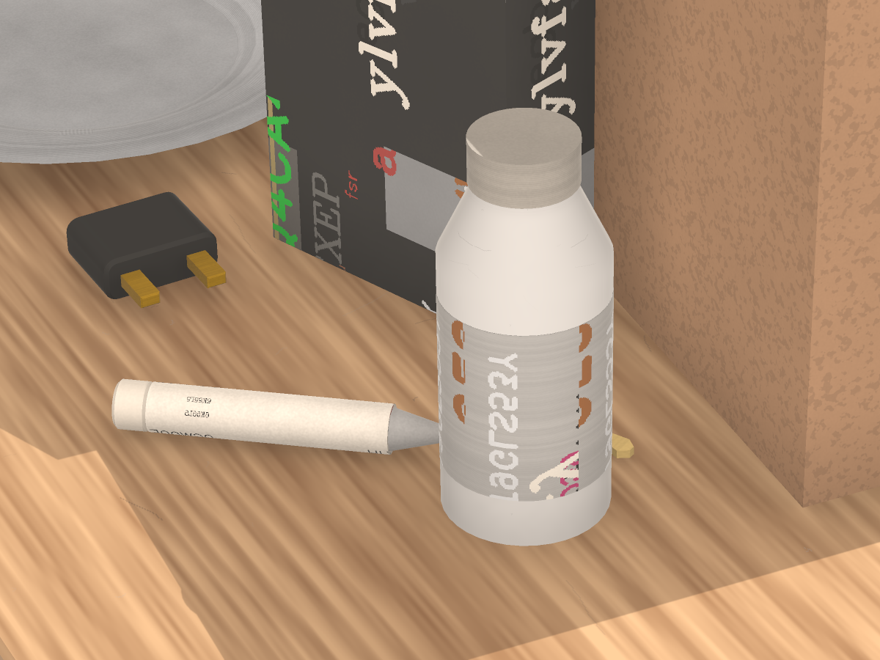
- Find which of the bottle at pixel <525, 337> and the charger at pixel <144, 248> lies farther from the camera. Use a full sentence.
- Comparing the bottle at pixel <525, 337> with the charger at pixel <144, 248>, the object at greater depth is the charger.
- How much distance separates the camera from the spot at <523, 299>? Use a full sentence.
- The distance between the lens and the spot at <523, 299> is 0.882 m.
- Camera-to-marker at pixel <268, 417> range? Use a full sentence.
- The distance between the lens and the marker at pixel <268, 417> is 0.959 m.
- Find the distance between the spot at <381, 78> and the camera. Tell me briefly.
- The scene depth at the spot at <381, 78> is 0.993 m.
- Checking: how far is the spot at <745, 485> from my camera right now? Tell me briefly.
- The spot at <745, 485> sits 0.947 m from the camera.
